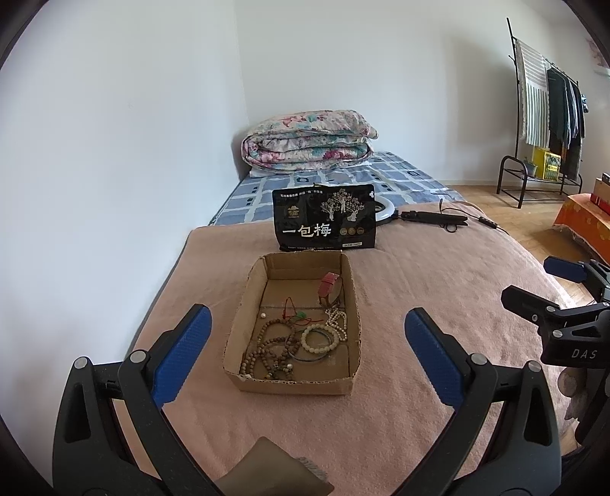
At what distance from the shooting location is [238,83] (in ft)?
4.08

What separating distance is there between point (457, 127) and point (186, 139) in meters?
2.00

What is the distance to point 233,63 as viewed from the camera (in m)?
1.11

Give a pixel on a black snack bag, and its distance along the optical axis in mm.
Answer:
[325, 225], 541 mm

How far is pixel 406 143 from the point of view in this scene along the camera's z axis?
1639 millimetres

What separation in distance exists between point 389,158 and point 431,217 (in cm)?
98.5

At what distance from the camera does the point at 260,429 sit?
0.23 m

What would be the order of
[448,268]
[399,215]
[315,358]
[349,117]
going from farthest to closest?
1. [349,117]
2. [399,215]
3. [448,268]
4. [315,358]

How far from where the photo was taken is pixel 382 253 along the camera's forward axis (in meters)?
0.53

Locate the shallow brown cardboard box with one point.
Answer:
(293, 381)

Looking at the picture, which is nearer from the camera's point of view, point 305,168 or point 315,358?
point 315,358

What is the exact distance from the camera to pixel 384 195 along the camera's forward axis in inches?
33.96

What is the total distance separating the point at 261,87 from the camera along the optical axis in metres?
1.41

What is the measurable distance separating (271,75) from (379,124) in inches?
34.61

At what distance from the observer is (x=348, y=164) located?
49.47 inches

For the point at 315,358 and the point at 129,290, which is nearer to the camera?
the point at 315,358

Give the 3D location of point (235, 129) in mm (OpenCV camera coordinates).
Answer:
(-407, -642, 1210)

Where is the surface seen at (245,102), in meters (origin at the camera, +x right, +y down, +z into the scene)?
(-0.433, -0.995, 1.446)

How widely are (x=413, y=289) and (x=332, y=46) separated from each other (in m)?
1.71
